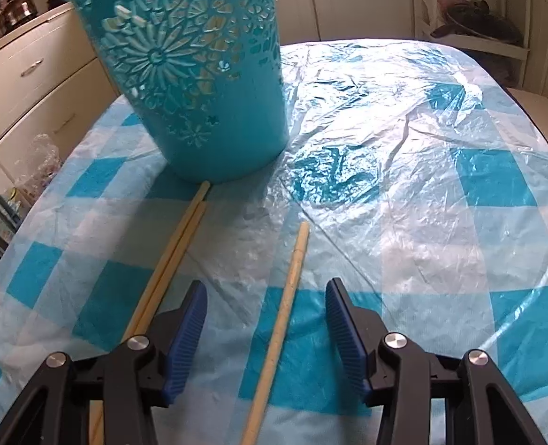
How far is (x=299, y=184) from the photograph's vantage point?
0.589ft

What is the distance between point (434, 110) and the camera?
0.677 ft

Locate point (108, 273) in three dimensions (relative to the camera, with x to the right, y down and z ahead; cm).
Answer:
(-10.5, 3.3, 16.0)

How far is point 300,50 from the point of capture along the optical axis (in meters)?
0.338

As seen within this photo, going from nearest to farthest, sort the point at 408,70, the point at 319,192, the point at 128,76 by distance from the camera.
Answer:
1. the point at 128,76
2. the point at 319,192
3. the point at 408,70

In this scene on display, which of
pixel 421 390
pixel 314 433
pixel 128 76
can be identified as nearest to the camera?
pixel 421 390

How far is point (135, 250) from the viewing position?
0.556 feet

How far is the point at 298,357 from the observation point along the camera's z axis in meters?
0.112

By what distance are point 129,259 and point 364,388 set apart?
0.153 meters

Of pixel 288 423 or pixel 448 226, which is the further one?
pixel 448 226

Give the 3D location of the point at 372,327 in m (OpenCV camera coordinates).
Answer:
(0.032, 0.034, 0.086)

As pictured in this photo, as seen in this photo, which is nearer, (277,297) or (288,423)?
(288,423)

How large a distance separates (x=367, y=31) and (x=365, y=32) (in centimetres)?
1.0

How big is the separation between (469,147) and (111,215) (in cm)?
27.4

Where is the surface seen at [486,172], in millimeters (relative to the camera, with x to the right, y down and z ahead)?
(143, -32, 153)

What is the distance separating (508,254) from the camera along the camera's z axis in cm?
11.5

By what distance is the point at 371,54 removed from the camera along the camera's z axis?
30.2cm

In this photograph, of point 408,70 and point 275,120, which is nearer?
point 275,120

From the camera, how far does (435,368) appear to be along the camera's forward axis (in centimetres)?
6.9

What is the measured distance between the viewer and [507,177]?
146 mm

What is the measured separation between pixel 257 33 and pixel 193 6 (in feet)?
0.139

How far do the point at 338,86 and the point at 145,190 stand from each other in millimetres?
202

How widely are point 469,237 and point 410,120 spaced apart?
11.7 centimetres
